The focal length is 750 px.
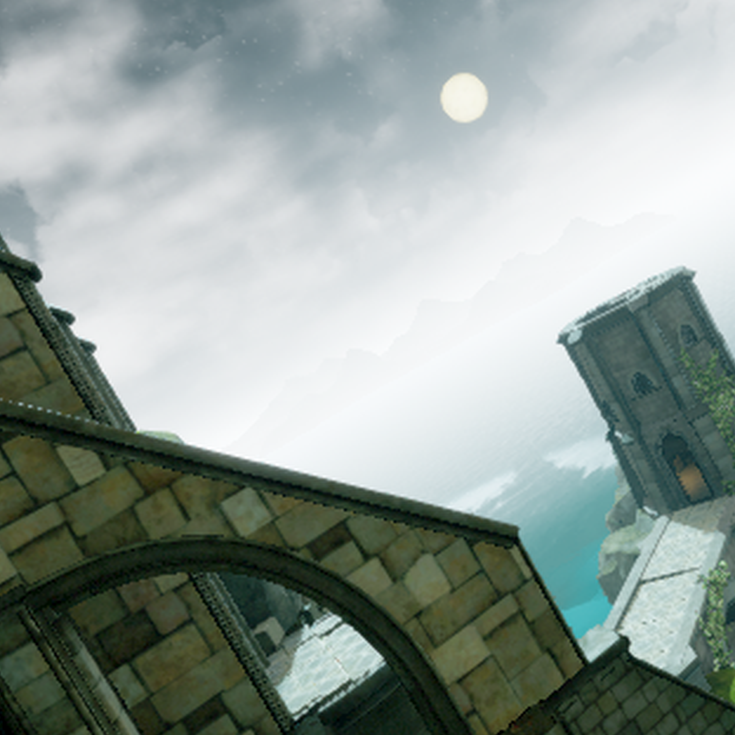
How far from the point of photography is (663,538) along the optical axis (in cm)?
3195

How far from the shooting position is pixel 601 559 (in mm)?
37584

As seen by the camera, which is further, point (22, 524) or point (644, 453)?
point (644, 453)

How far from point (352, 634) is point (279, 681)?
180 centimetres

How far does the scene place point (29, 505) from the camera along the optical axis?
9369 mm

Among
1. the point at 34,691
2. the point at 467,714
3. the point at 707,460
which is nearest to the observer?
the point at 34,691

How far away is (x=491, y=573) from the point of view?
10.4 metres

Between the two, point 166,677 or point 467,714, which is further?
point 166,677

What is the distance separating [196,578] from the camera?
44.8ft

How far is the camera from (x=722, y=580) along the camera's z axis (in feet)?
85.7

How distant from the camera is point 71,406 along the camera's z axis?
1361 centimetres

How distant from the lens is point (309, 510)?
1001cm

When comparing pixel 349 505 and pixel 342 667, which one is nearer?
pixel 349 505

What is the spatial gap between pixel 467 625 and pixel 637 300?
25.7m

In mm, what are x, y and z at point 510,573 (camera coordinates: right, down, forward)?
(2075, 2940, 10466)

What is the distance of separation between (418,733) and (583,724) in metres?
4.86

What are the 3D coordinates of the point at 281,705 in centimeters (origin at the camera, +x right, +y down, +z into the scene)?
(-142, 606, 1377)

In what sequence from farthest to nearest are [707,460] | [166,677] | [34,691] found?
[707,460] → [166,677] → [34,691]

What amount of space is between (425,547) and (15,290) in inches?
328

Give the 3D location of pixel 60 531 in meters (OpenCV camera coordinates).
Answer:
(-3.48, 1.93, 9.39)

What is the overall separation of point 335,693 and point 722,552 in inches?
770

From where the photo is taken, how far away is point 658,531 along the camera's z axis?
107 ft

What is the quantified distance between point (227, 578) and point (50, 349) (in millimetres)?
8791
